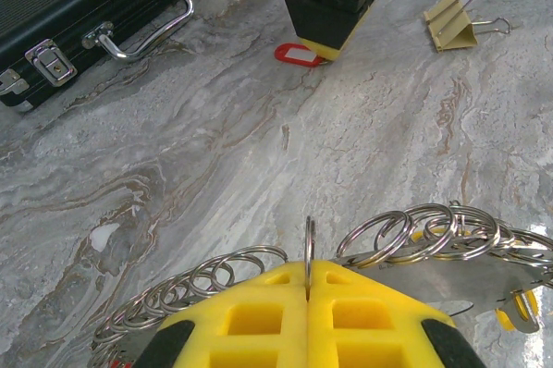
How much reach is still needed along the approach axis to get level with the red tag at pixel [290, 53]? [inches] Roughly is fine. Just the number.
11

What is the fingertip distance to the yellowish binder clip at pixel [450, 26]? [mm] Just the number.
278

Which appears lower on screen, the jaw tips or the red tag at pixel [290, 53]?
the jaw tips

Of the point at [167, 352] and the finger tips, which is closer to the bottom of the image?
the point at [167, 352]

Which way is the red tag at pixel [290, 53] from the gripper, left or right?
left

